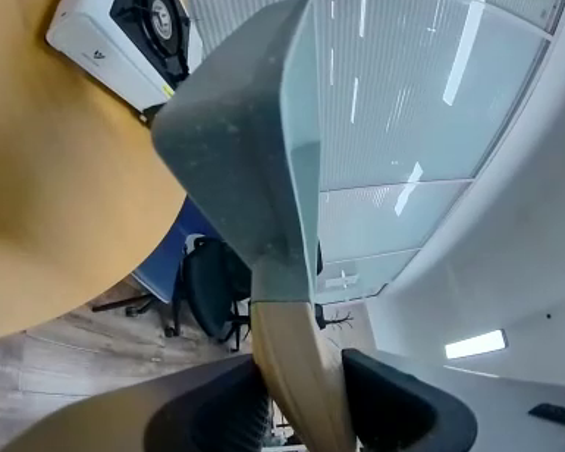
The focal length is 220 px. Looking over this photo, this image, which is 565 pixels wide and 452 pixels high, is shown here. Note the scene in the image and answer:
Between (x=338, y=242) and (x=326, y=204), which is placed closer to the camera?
(x=326, y=204)

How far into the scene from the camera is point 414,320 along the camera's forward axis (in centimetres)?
292.0

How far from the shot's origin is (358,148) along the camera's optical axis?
42.11 inches

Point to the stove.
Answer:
(125, 9)

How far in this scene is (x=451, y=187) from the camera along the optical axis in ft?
4.31

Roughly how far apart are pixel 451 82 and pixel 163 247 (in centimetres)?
146.4

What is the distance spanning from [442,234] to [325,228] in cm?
124.2

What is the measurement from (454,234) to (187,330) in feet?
8.53

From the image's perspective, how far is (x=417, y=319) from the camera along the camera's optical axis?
284.7 centimetres

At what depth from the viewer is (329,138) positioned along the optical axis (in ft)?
3.33

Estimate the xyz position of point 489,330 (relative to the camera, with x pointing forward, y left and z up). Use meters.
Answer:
(1.617, -2.188, -1.092)

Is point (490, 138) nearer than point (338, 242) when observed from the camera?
Yes

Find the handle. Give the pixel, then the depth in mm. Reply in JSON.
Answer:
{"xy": [307, 376], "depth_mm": 69}

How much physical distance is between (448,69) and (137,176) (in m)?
1.18

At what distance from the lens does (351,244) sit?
1879mm

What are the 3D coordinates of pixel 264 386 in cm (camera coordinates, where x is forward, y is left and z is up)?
(7.9, 0.9, -6.7)

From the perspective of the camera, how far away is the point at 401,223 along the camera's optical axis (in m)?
1.67

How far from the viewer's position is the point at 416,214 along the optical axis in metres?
1.57

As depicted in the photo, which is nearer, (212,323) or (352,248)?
(212,323)
